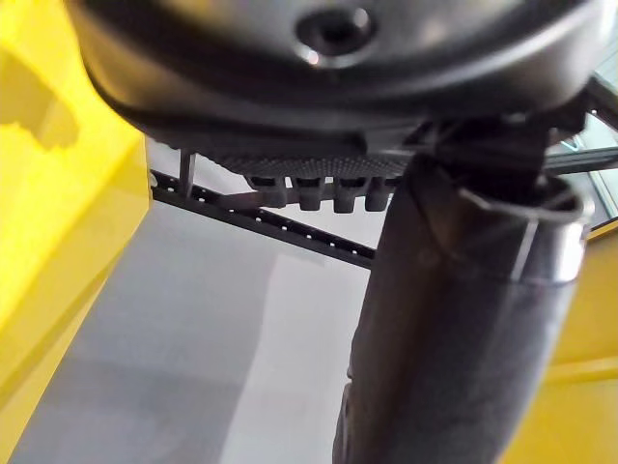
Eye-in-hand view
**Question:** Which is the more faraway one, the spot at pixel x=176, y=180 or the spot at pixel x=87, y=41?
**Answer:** The spot at pixel x=176, y=180

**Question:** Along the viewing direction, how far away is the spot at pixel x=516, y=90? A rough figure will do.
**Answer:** 5 cm

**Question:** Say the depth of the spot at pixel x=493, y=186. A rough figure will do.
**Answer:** 5 cm

